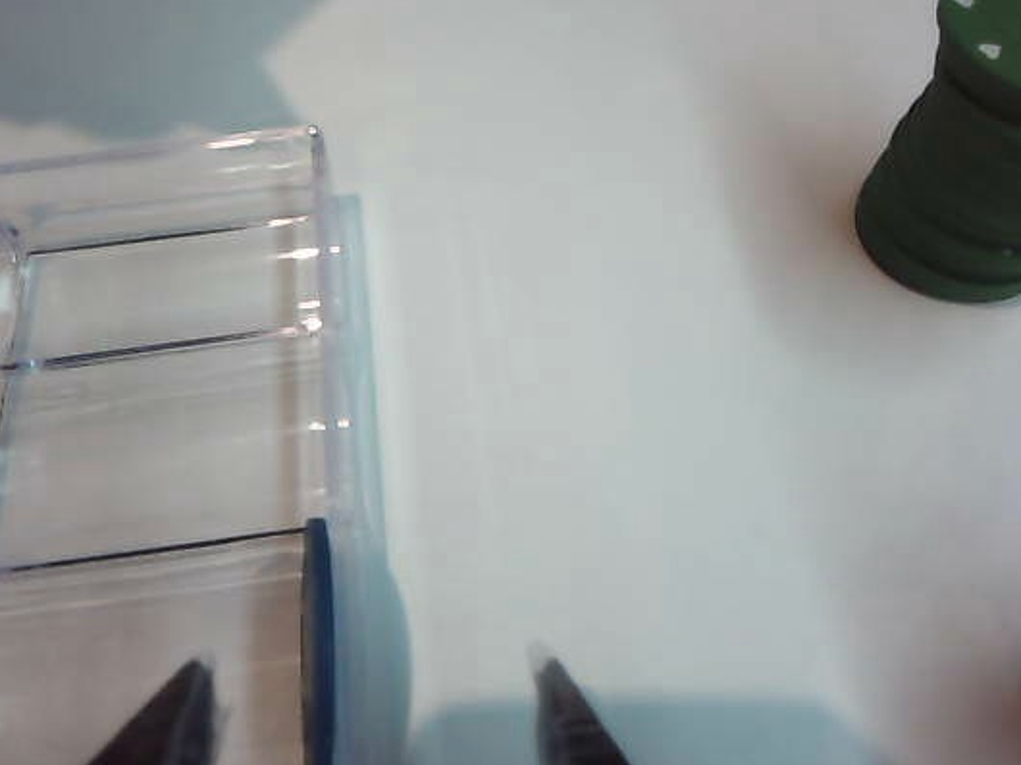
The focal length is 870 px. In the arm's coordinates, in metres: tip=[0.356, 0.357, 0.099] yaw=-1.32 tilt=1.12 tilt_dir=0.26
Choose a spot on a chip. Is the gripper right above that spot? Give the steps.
Chip: at (322, 671)
Spot straight below the gripper: (408, 730)
Gap right in the picture: about -0.012 m
Gap up in the picture: about 0.006 m
Picture right, in the arm's axes = (cos(yaw), sin(yaw)) = (cos(-1.32), sin(-1.32)) = (0.248, -0.969)
Picture up, in the arm's axes = (-sin(yaw), cos(yaw)) = (0.969, 0.248)
Move = gap right * picture right + gap up * picture up = -0.012 * (0.248, -0.969) + 0.006 * (0.969, 0.248) = (0.003, 0.013) m
Goal = tip + move = (0.356, 0.357) + (0.003, 0.013) = (0.359, 0.370) m
Distance to move = sqrt(0.003^2 + 0.013^2) = 0.013 m
Lined up (within 0.02 m)? 0.013 < 0.02, so yes
